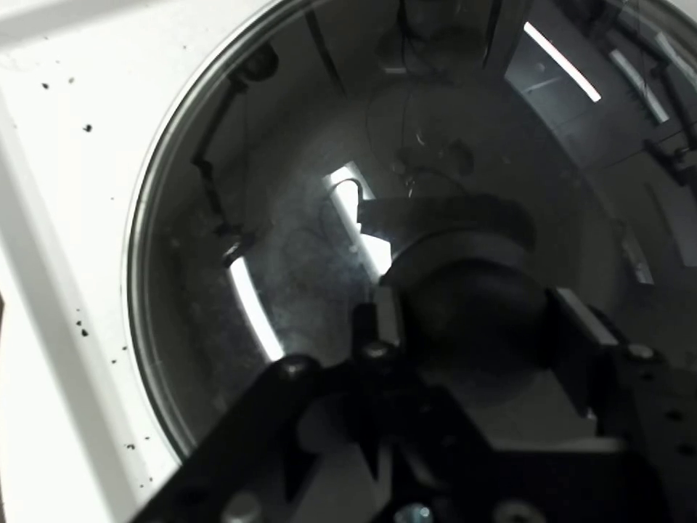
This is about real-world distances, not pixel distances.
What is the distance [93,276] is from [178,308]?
13.1 centimetres

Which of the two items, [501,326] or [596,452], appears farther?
[501,326]

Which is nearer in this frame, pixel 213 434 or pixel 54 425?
pixel 213 434

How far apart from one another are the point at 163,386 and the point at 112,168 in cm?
15.3

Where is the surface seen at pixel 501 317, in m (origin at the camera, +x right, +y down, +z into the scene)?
(0.043, 0.016, 0.149)

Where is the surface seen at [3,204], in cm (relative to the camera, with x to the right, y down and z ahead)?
(-19.3, -3.2, 30.8)

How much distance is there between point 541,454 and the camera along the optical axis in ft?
0.308

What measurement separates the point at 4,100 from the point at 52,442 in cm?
20.9

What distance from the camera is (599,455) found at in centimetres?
9.4

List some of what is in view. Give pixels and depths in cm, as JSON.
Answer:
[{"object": "dark knob", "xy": [466, 298], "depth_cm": 15.0}]

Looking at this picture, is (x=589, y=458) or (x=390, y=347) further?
(x=390, y=347)

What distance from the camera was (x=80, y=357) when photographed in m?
0.333

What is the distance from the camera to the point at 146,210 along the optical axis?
0.715 ft

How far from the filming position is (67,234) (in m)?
0.321

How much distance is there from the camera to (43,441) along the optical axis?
34.9 centimetres

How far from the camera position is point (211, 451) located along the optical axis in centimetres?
9.3

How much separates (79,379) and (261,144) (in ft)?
0.679

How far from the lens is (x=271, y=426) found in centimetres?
9.9
